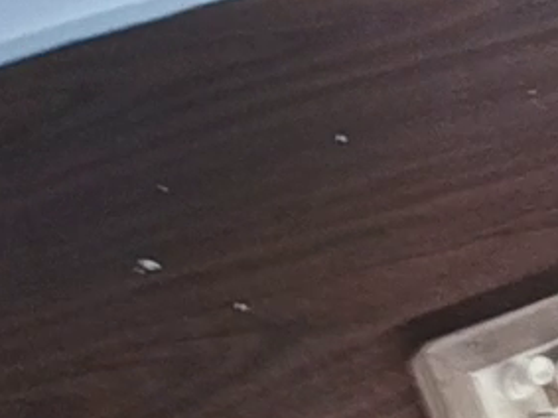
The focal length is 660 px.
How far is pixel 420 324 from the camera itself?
0.347m

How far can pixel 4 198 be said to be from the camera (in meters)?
0.370

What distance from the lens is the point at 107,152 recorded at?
38.7cm

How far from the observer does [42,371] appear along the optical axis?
32.3 cm

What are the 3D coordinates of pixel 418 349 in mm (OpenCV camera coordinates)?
(74, 74, 340)

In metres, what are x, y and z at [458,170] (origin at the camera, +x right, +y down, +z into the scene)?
(0.109, -0.023, 0.395)

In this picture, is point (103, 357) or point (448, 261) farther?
point (448, 261)

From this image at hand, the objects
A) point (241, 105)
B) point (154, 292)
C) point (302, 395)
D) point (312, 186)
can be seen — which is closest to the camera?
point (302, 395)

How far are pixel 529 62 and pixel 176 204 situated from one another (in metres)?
0.266

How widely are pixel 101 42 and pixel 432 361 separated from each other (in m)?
0.294

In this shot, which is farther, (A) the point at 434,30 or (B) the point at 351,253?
(A) the point at 434,30

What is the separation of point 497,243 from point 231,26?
22.6 cm

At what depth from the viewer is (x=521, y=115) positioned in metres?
0.418

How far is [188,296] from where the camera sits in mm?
348

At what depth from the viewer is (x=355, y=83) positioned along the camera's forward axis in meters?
0.421

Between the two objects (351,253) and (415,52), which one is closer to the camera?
(351,253)

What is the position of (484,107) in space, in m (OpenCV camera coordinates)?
(0.135, -0.066, 0.419)

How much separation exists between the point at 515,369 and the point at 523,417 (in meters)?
0.025

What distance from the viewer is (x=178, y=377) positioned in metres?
0.327

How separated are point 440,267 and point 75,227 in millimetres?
206

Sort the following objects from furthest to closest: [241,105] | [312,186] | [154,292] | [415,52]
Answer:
[415,52]
[241,105]
[312,186]
[154,292]

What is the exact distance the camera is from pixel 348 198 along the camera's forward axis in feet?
1.252

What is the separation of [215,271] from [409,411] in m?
0.126
